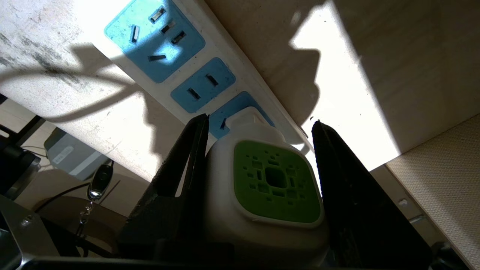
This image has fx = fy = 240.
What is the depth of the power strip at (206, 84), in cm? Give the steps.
True size ≈ 5.2 cm
Edges: (178, 117), (239, 48)
Size in pixels = √((239 - 178)² + (117 - 48)²) = 92 px
Depth = focal length · true size / size in pixels = 240 · 5.2 / 92 = 13.6 cm
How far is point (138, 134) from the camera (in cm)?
18.4
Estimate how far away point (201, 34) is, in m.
0.117
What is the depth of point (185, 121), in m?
0.145
